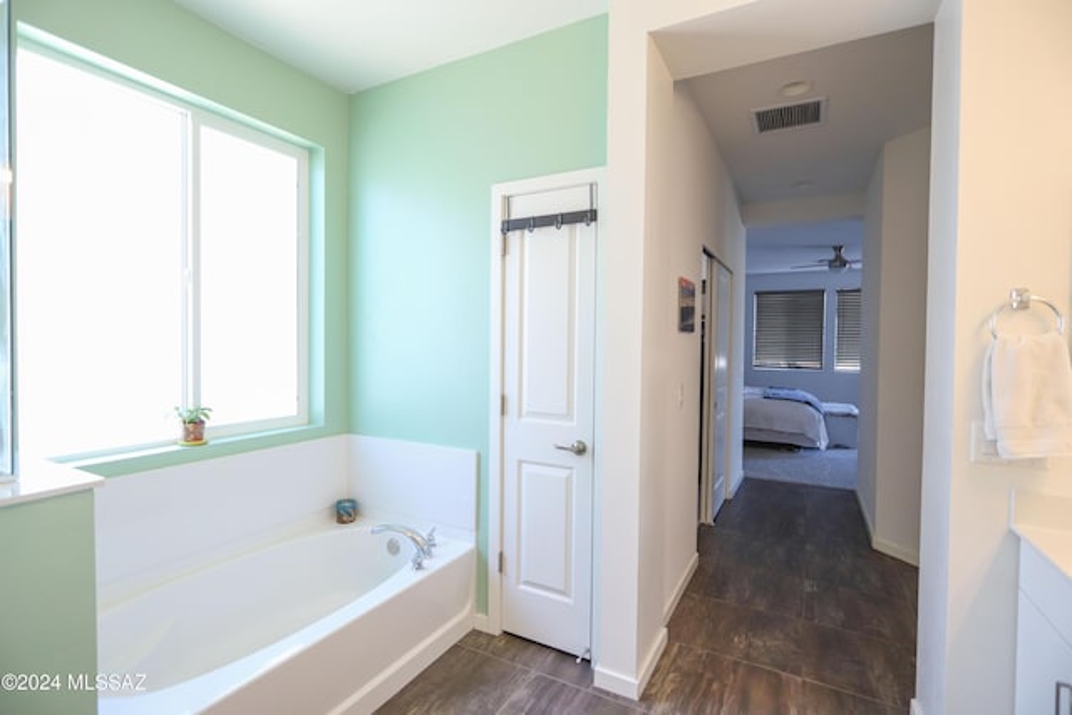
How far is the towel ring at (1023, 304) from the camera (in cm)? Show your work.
Edges: (988, 321), (1063, 316)
Real size ~ 21.0 cm
Size in the image = sqrt((1063 - 988)**2 + (321 - 316)**2) = 75 px
Focal length ~ 480 px
Distance = focal length * real size / size in the image = 480 * 21.0 / 75 = 134.4 cm
